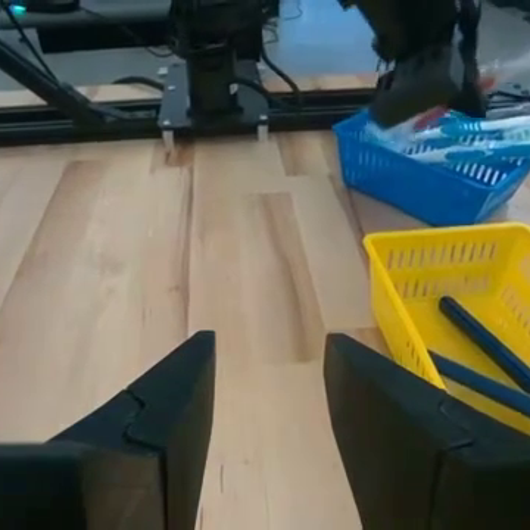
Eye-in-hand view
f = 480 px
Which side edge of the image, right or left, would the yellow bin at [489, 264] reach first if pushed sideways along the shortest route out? right
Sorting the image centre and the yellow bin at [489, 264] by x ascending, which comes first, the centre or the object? the centre
